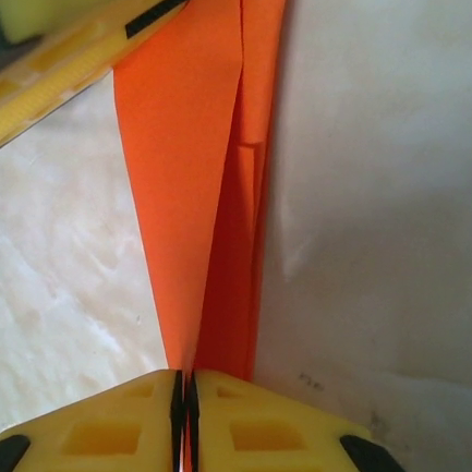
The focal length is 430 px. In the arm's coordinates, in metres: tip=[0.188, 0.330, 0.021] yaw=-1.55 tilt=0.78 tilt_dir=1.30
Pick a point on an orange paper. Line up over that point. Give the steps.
Orange paper: pixel (194, 93)
Going straight down, the gripper lands at: (209, 374)
Offset right in the image: about -0.006 m
Offset up in the image: about 0.062 m
Image right, in the arm's axes = (cos(yaw), sin(yaw)) = (cos(-1.55), sin(-1.55)) = (0.021, -1.000)
Image up, in the arm's axes = (-sin(yaw), cos(yaw)) = (1.000, 0.021)
Move = offset right * image right + offset up * image up = -0.006 * (0.021, -1.000) + 0.062 * (1.000, 0.021) = (0.062, 0.007) m
New position = tip + move = (0.188, 0.330) + (0.062, 0.007) = (0.250, 0.337) m
Length of the move = sqrt(0.062^2 + 0.007^2) = 0.062 m
Lined up before moving (within 0.02 m)? 0.062 >= 0.02, so no
